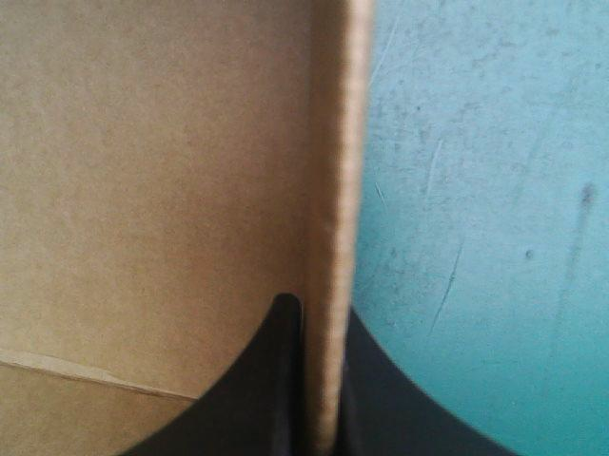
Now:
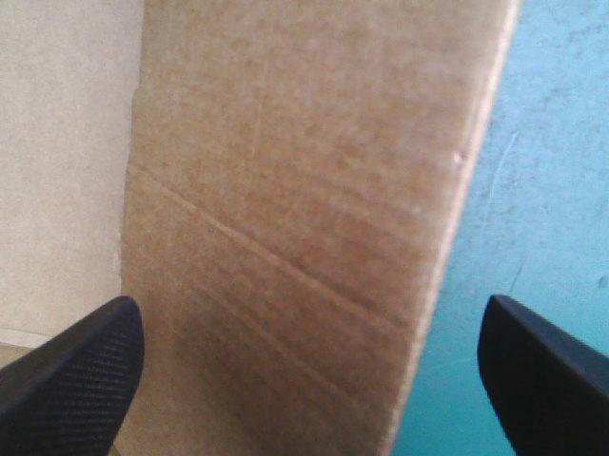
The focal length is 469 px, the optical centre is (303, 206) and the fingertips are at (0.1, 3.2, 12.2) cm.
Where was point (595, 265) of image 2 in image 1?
[521, 241]
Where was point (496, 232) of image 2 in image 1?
[437, 219]
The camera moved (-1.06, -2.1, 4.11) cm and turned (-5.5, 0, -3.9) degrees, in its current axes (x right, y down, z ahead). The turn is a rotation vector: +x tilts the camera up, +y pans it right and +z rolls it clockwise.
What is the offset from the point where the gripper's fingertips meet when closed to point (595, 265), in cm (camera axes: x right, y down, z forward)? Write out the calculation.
Same point in image 1: (521, 241)
Lens distortion: small
With the camera's turn undone = (521, 241) rotated by (5.5, 0, 3.9) degrees = (519, 211)
Disparity in x = 519 - 595 = -76 px
Pixels from centre = 519 - 303 = 216 px
Depth = (focal length * move right - pixels from centre * move ahead) / disparity = (469 * (-1.06) - 216 * 4.11) / (-76) = (-497.14 - 887.76) / (-76) = -1384.9 / (-76) = 18.2 cm
Right of the camera = (x - centre x) * depth / focal length = (595 - 303) * 18.2 / 469 = 11.3 cm
Down from the camera = (y - centre y) * depth / focal length = (265 - 206) * 18.2 / 469 = 2.3 cm
Offset = (right, down, depth) - fingertips = (11.3, 2.3, 18.2) - (0.1, 3.2, 12.2) = (11.2, -0.9, 6.0) cm
Between the fingers? no
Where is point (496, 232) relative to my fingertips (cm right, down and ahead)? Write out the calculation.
Same point in image 1: (437, 219)
Lens distortion: small
With the camera's turn undone = (437, 219) rotated by (5.5, 0, 3.9) degrees = (437, 183)
Disparity in x = 437 - 496 = -59 px
Pixels from centre = 437 - 303 = 134 px
Depth = (focal length * move right - pixels from centre * move ahead) / disparity = (469 * (-1.06) - 134 * 4.11) / (-59) = (-497.14 - 550.74) / (-59) = -1047.88 / (-59) = 17.8 cm
Right of the camera = (x - centre x) * depth / focal length = (496 - 303) * 17.8 / 469 = 7.3 cm
Down from the camera = (y - centre y) * depth / focal length = (232 - 206) * 17.8 / 469 = 1.0 cm
Offset = (right, down, depth) - fingertips = (7.3, 1.0, 17.8) - (0.1, 3.2, 12.2) = (7.2, -2.2, 5.6) cm
Between the fingers? no
